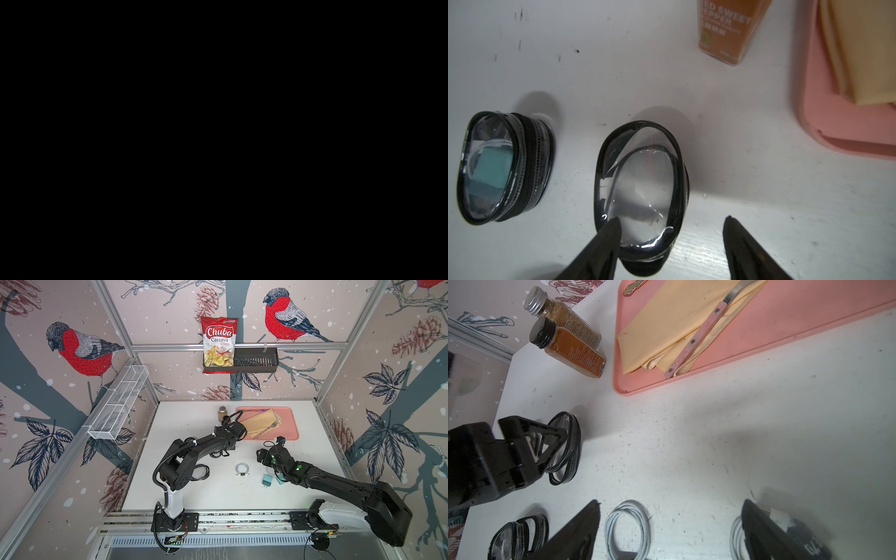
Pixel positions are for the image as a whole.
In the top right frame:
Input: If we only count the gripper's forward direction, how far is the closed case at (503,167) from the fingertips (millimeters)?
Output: 56
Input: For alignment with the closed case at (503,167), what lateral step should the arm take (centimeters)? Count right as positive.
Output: -15.5
